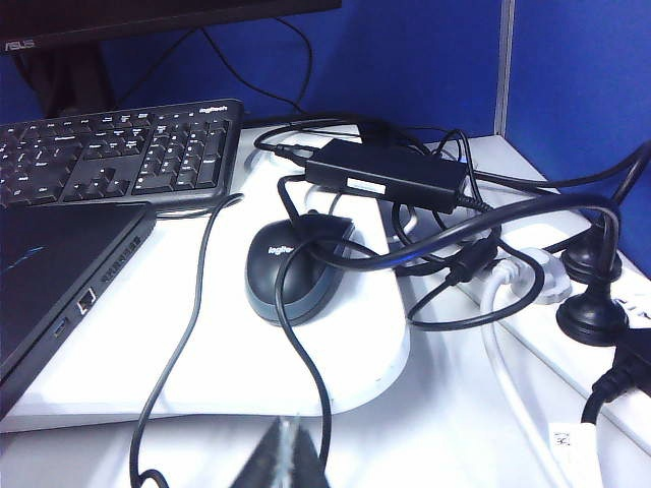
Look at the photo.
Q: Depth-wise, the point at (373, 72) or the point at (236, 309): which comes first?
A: point at (236, 309)
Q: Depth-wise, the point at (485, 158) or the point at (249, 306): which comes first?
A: point at (249, 306)
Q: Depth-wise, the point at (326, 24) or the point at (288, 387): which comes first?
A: point at (288, 387)
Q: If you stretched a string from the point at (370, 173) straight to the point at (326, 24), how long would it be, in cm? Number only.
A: 28.1
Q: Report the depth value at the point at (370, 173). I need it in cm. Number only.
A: 37.4
